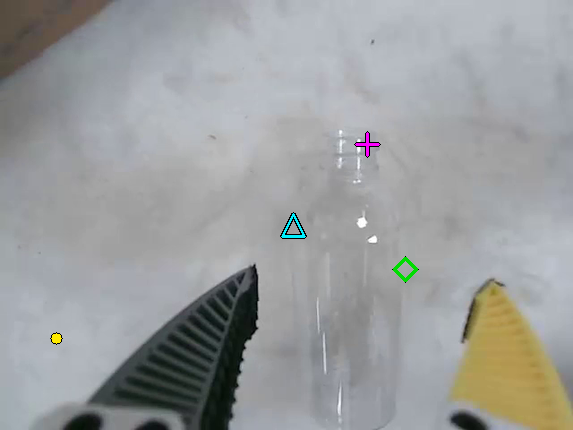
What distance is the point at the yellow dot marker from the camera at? 20.4 cm
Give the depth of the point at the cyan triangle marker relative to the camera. 17.5 cm
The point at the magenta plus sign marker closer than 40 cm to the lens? Yes
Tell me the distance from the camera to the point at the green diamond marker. 17.7 cm
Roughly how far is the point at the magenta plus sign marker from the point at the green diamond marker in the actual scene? 5.7 cm
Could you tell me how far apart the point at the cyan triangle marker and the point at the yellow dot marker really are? 13.5 cm
